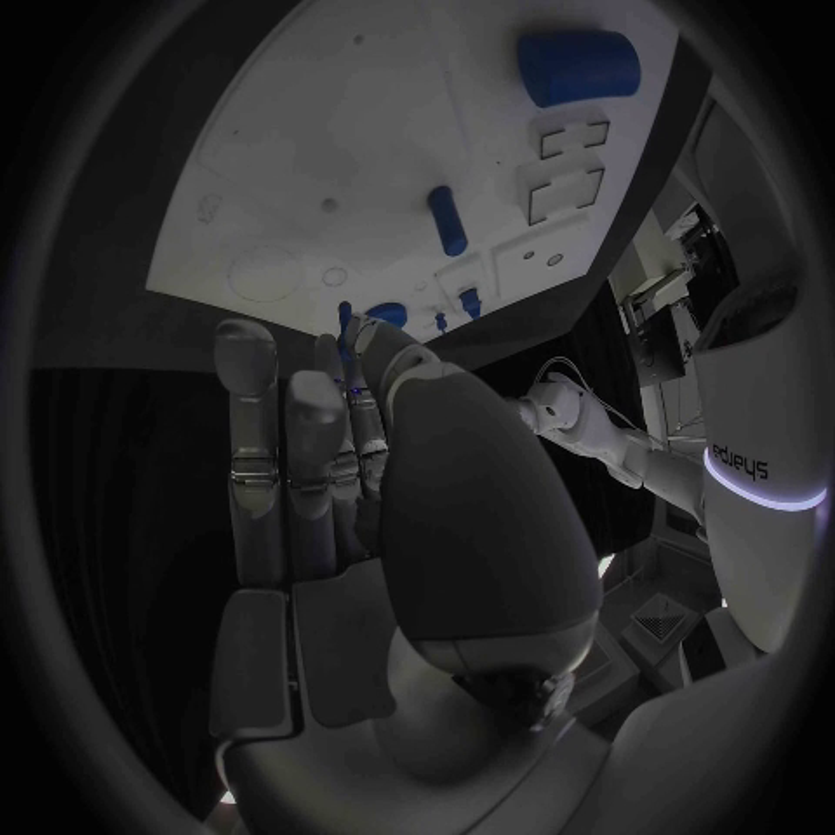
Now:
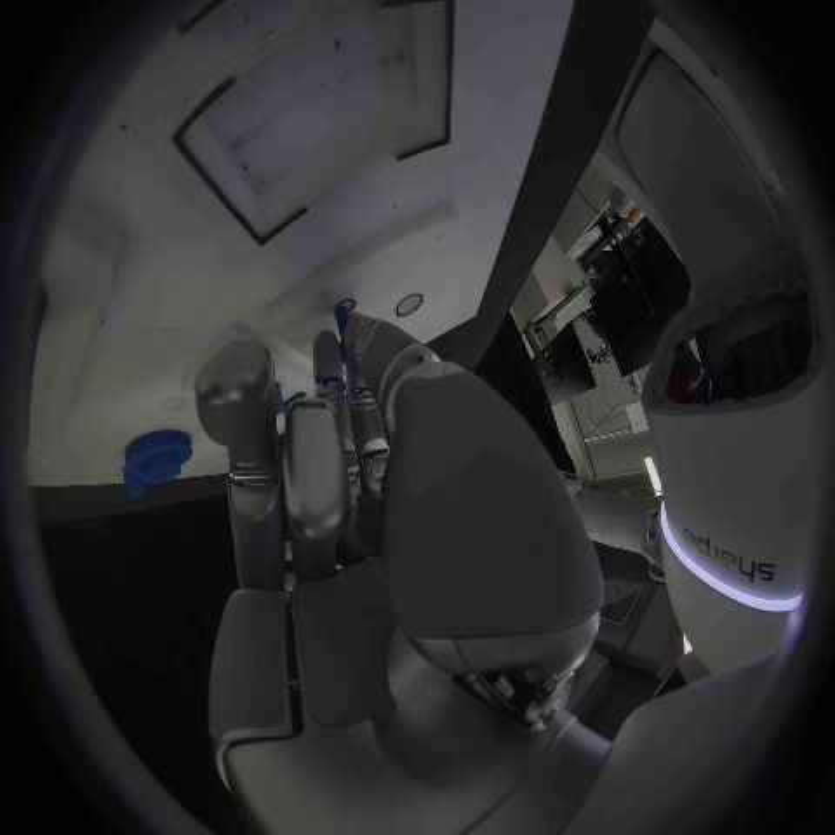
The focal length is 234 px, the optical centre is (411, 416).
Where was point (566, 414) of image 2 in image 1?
[653, 400]
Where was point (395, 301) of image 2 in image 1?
[548, 257]
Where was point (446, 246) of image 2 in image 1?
[579, 232]
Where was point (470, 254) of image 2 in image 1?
[589, 237]
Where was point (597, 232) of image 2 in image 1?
[695, 218]
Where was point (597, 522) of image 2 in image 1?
[661, 477]
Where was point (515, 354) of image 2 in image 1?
[611, 325]
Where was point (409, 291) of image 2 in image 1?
[556, 251]
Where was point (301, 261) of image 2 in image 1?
[521, 229]
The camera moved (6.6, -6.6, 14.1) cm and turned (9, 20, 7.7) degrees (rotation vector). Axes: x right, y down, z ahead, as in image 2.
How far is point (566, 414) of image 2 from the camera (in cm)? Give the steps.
Same point in image 1: (653, 400)
Lens distortion: too large to triangulate
Estimated depth ~ 326.0 cm
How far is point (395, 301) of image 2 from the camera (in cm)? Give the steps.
Same point in image 1: (548, 257)
Lens distortion: too large to triangulate
Estimated depth ~ 15.2 cm
